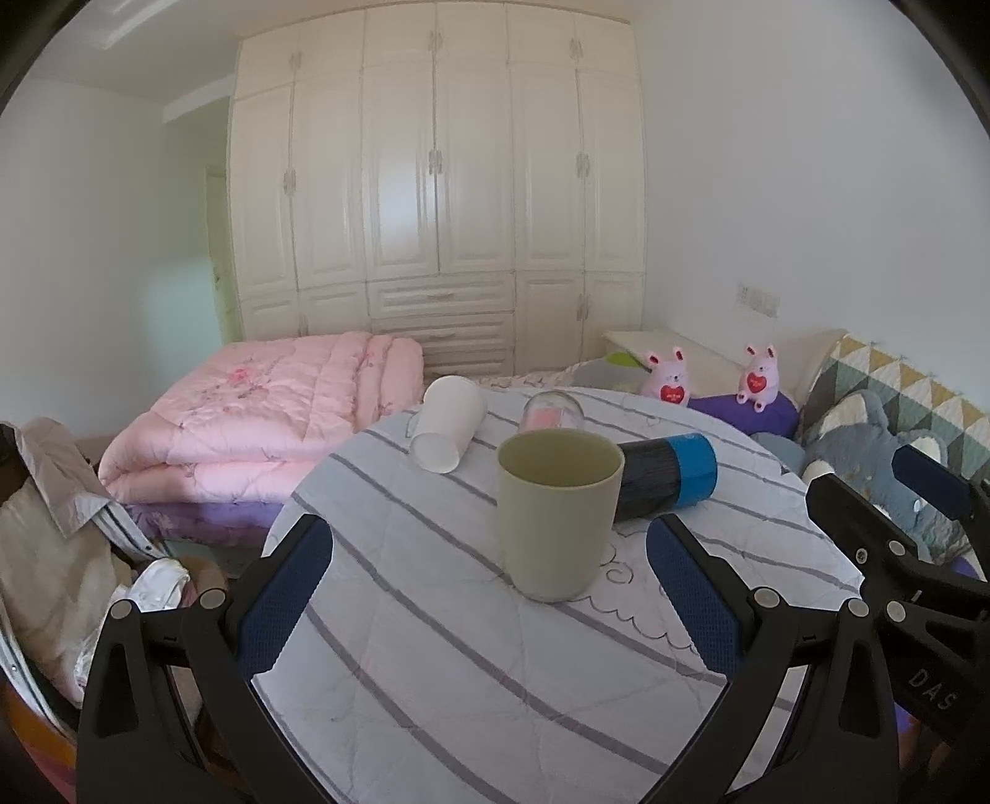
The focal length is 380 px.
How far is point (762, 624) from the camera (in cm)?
5.2
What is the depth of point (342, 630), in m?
0.21
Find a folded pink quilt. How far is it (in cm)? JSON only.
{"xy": [260, 415], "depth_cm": 83.3}
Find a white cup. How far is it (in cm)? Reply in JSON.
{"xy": [449, 433], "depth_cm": 36.3}
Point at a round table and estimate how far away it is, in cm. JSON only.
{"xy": [434, 668], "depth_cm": 18.7}
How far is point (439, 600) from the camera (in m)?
0.24
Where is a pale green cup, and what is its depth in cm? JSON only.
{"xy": [557, 514], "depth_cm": 19.8}
